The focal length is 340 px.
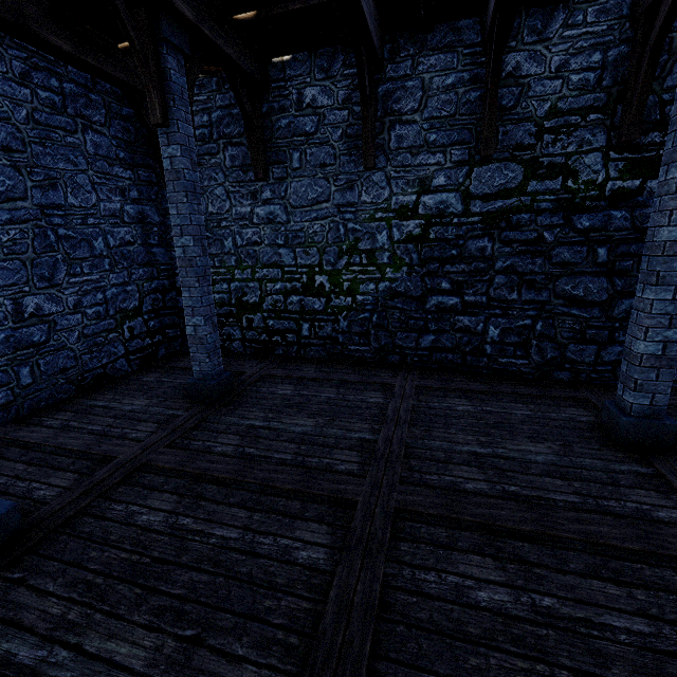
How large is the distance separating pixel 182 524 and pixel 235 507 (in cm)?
48

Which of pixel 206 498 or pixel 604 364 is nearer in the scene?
pixel 206 498

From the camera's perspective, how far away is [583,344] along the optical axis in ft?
18.9

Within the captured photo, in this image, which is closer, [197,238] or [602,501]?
[602,501]

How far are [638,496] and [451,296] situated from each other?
4058mm

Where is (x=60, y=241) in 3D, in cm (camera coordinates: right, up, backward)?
(-482, 168, -588)

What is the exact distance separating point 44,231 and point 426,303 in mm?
6813

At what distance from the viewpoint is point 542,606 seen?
2.32 meters

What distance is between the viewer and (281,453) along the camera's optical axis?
4195mm

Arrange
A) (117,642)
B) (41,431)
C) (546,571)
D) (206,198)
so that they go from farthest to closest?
(206,198), (41,431), (546,571), (117,642)

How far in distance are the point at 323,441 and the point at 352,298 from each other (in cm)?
362

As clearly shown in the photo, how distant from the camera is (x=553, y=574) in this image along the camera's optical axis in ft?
8.34

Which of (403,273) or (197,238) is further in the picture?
(403,273)

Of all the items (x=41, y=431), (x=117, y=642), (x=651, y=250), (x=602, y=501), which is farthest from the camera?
(x=41, y=431)

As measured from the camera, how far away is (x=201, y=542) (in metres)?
2.96

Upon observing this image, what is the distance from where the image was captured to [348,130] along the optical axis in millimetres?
6434

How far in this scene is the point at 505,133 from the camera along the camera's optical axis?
577 cm

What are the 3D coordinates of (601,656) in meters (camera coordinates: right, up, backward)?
(1.58, -1.91, -2.04)

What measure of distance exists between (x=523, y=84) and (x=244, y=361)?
7301mm

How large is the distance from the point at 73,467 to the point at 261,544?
2761 millimetres

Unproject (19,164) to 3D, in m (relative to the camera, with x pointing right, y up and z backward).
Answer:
(-4.95, 2.70, -5.26)

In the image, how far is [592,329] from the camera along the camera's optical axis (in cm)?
565

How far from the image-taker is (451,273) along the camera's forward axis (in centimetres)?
654
